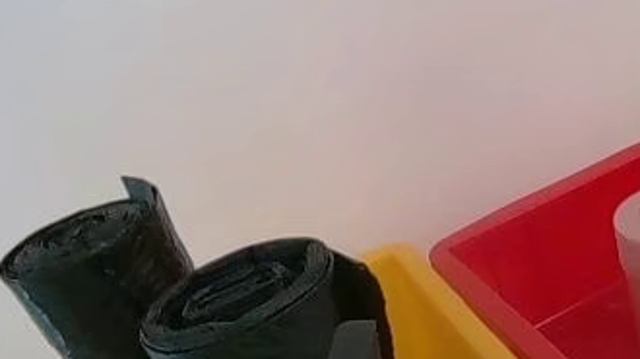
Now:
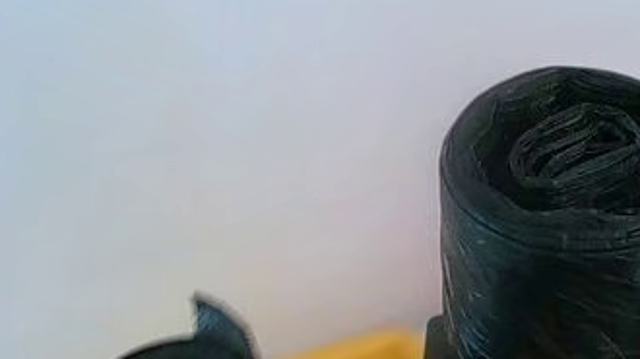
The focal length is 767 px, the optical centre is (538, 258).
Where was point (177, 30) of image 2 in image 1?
[109, 32]
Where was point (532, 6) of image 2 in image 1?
out of view
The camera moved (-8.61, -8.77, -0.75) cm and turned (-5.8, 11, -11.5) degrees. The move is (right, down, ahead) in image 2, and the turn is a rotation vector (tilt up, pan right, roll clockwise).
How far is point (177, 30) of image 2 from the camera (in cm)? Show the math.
Match in image 1: (109, 32)
Lens distortion: small
Corrected for the turn = (109, 32) rotated by (5.8, -11, 11.5) degrees = (-60, -208)
Shift in y = -208 - 30 = -238 px
Pixels from centre = -208 - 258 = -466 px
Depth = (focal length * move down - pixels from centre * move ahead) / shift = (767 * (-8.77) - (-466) * (-0.75)) / (-238) = (-6726.59 - 349.5) / (-238) = -7076.09 / (-238) = 29.7 cm
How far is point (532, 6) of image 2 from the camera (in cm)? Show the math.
Match in image 1: out of view, so can't triangulate
Depth ~ 37.9 cm
